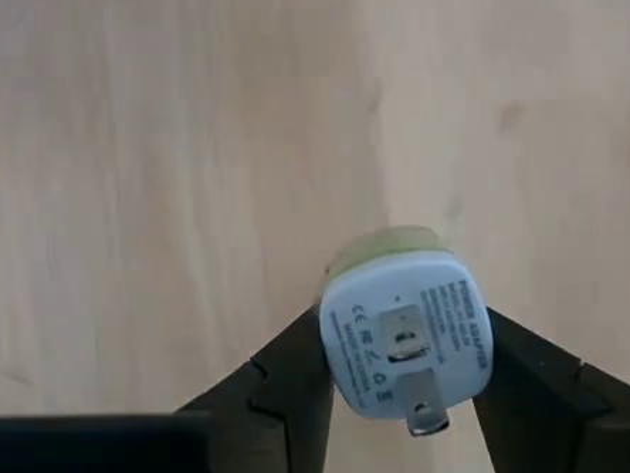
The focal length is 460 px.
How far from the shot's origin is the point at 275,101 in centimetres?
16.3

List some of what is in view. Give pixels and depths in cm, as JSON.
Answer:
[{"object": "small green charger plug", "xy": [405, 327], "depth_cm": 8.3}]

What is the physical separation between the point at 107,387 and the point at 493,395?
122 millimetres

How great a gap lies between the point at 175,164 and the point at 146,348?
2.42 inches

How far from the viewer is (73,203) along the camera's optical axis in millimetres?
159

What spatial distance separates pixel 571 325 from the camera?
0.155m

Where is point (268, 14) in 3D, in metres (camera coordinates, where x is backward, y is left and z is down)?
(-0.167, 0.016, -0.079)

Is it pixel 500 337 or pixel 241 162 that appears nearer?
pixel 500 337

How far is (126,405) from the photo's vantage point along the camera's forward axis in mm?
151

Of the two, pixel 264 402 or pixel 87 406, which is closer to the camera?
pixel 264 402

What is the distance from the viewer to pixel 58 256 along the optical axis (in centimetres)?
15.7

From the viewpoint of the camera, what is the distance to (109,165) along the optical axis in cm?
16.0

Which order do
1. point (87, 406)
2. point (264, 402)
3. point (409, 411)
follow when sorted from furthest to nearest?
point (87, 406)
point (409, 411)
point (264, 402)

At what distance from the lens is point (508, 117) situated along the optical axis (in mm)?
163

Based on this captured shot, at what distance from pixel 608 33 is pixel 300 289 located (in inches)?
5.91

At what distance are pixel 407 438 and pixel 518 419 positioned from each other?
85 millimetres

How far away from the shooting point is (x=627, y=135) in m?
0.162

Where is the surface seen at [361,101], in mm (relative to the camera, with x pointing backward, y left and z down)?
(-163, -17, -48)
